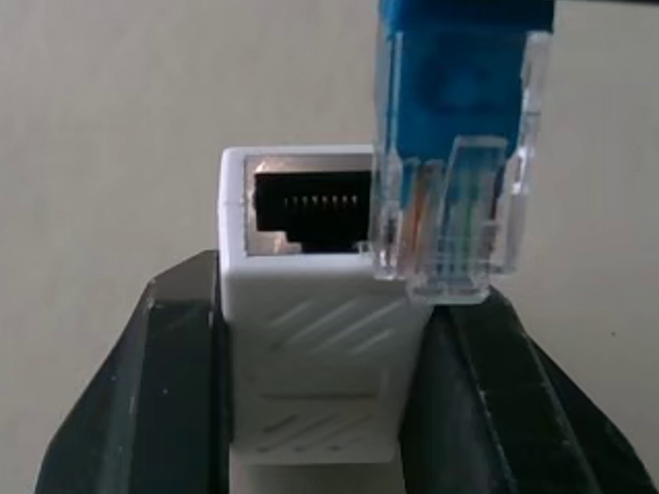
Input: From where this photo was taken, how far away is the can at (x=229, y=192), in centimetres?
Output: I can't find the can in this picture.
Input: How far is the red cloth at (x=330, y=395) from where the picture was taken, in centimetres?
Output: I don't see any red cloth in this image.
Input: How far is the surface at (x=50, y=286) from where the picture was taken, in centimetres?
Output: Approx. 10.4 cm
